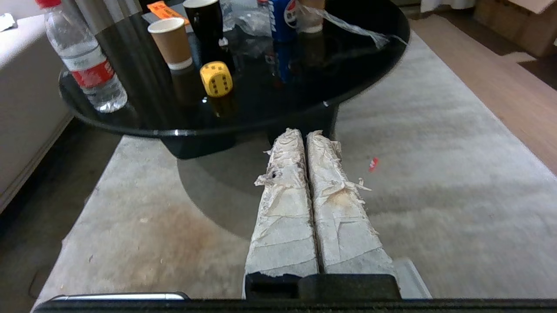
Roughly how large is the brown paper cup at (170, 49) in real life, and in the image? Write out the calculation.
True size ≈ 11.6 cm
Endpoints: (164, 18), (175, 69)
Size in the image = √((175 − 164)² + (69 − 18)²) = 52 px
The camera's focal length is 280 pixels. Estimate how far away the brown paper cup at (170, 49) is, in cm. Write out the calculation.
Depth = focal length × true size / size in the image = 280 × 11.6 / 52 = 62.5 cm
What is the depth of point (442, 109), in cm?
110.7
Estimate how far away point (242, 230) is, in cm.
83.2
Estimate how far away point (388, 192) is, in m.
0.861
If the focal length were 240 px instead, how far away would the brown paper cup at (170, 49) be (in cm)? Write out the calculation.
Depth = focal length × true size / size in the image = 240 × 11.6 / 52 = 53.5 cm
